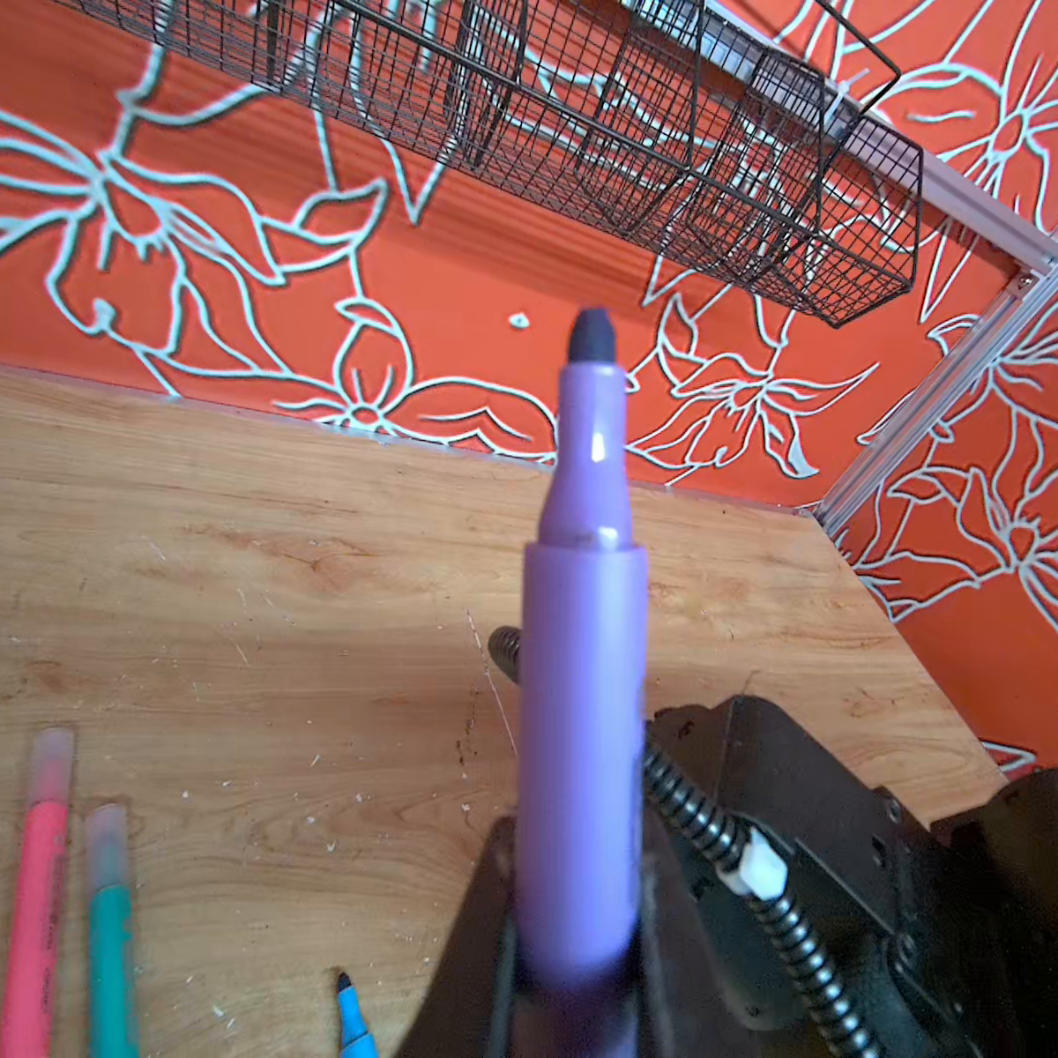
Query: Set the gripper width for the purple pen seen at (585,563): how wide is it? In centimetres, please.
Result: 1.4 cm
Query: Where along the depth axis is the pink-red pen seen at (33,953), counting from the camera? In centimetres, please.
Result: 23.9 cm
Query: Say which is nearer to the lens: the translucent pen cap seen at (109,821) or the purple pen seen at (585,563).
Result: The purple pen
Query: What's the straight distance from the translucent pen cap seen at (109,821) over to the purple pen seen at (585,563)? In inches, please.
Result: 13.4 in
